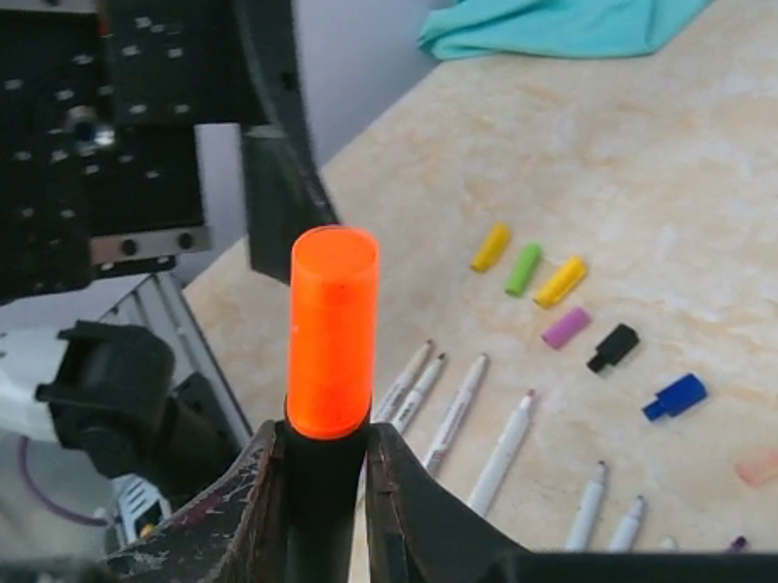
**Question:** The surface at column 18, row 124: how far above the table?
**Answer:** 30.8 centimetres

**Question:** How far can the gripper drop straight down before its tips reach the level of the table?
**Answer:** 24.7 centimetres

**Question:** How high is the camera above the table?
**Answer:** 35.6 centimetres

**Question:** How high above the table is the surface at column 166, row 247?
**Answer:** 24.9 centimetres

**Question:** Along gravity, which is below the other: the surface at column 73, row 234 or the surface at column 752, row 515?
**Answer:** the surface at column 752, row 515

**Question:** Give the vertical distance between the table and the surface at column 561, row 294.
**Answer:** 0.0 centimetres

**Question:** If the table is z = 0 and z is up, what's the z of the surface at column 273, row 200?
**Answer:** 25.3 centimetres

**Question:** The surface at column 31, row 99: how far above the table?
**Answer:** 31.0 centimetres

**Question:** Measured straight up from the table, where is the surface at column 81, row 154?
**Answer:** 29.0 centimetres

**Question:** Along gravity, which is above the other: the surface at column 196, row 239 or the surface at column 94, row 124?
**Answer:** the surface at column 94, row 124

